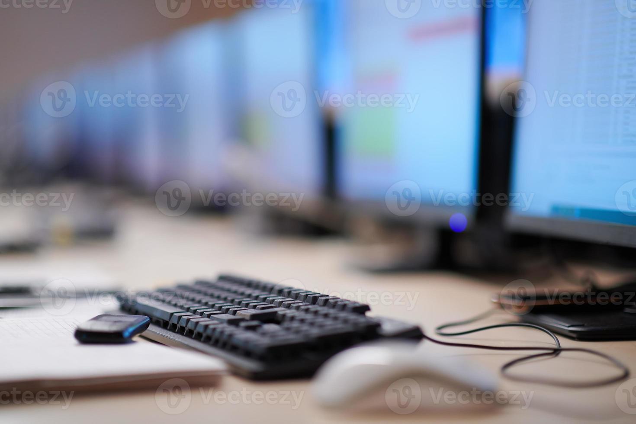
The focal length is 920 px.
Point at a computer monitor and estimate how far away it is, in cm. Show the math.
Position in the image: (196, 110)
Opposite edges: (194, 204), (200, 25)
Apparent size = sqrt((200 - 194)^2 + (204 - 25)^2) = 179 px
True size ≈ 37.2 cm
Depth = focal length * true size / apparent size = 920 * 37.2 / 179 = 191.2 cm
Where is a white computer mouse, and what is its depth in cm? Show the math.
Position in the image: (396, 375)
Opposite edges: (315, 377), (494, 374)
Apparent size = sqrt((494 - 315)^2 + (377 - 374)^2) = 179 px
True size ≈ 10.8 cm
Depth = focal length * true size / apparent size = 920 * 10.8 / 179 = 55.5 cm
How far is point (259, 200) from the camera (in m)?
1.505
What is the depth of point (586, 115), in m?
0.785
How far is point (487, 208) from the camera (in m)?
0.969
